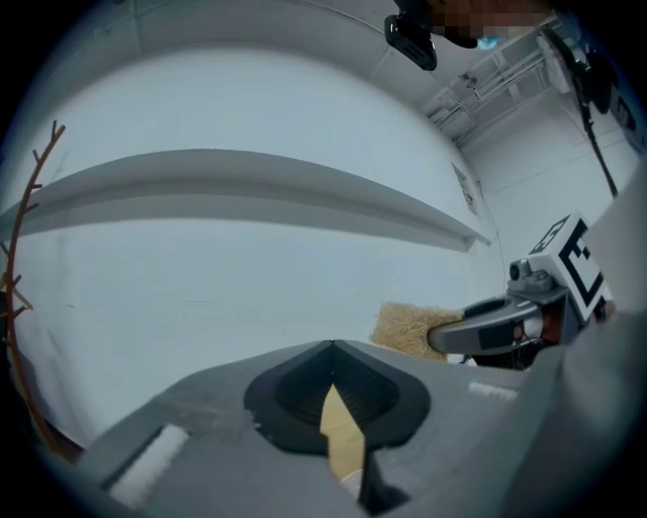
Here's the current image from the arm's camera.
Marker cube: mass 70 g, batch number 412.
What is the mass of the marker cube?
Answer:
The marker cube has a mass of 70 g.
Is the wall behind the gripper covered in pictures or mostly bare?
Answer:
Mostly bare
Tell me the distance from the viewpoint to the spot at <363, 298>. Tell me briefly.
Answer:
Somewhere near 24 inches.
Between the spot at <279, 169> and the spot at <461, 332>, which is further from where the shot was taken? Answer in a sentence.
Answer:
That would be the spot at <279, 169>.
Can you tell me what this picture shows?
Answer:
A wide-angle view past a grey and black gripper shows a white wall with a ledge, a fuzzy tan block next to a grey device, a cube with black-and-white markers, and a thin reddish-brown branch-like object on the left.
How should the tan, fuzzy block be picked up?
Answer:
Grip it gently by its sides
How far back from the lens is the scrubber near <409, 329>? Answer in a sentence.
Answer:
The scrubber near <409, 329> sits about 5 inches away.
